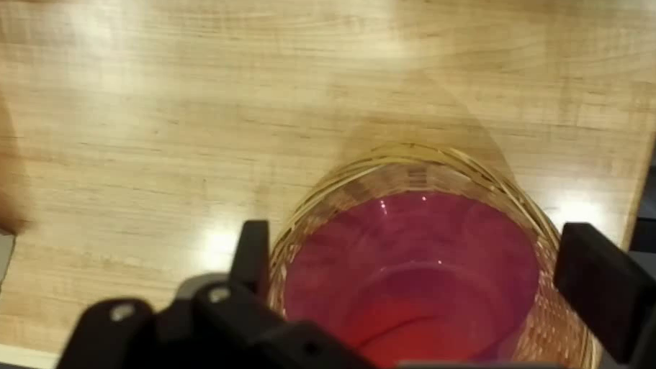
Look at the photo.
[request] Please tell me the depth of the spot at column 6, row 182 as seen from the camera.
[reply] 37.6 cm or so.
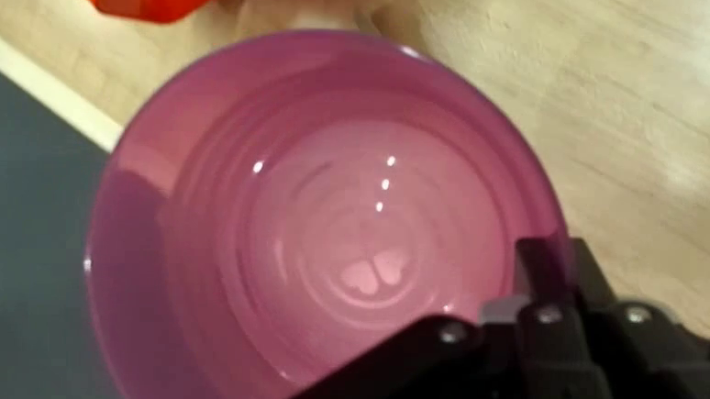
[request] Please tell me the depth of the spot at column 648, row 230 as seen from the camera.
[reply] 26.4 cm or so.
